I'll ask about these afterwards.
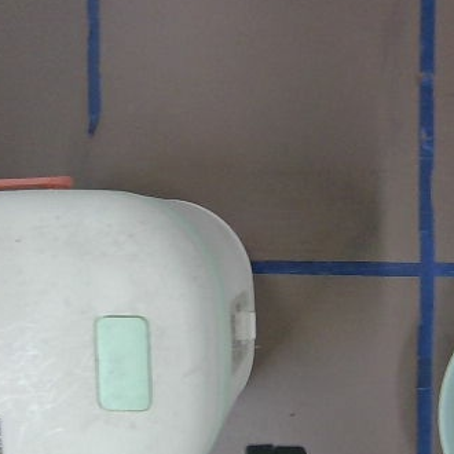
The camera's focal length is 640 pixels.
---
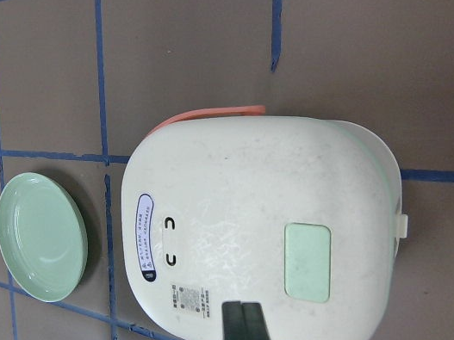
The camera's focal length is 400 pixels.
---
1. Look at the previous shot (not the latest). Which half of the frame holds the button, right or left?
left
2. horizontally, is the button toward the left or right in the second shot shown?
right
